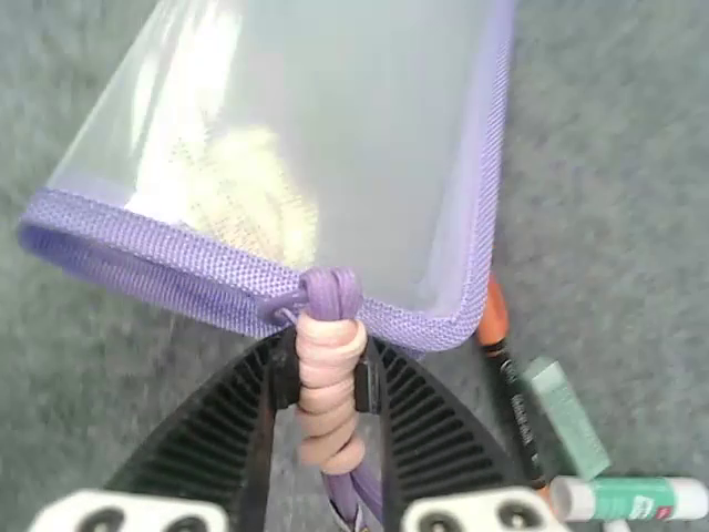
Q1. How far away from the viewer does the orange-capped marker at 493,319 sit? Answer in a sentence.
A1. The depth is 240 mm.

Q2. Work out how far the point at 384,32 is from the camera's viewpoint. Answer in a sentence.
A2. The point at 384,32 sits about 237 mm away.

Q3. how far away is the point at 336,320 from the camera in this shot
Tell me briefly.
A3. Roughly 122 mm from the viewpoint.

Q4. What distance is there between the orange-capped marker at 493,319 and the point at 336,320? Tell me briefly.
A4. 137 mm

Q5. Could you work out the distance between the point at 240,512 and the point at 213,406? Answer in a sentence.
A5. It's about 26 mm.

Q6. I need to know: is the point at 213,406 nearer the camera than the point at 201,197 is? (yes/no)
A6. yes

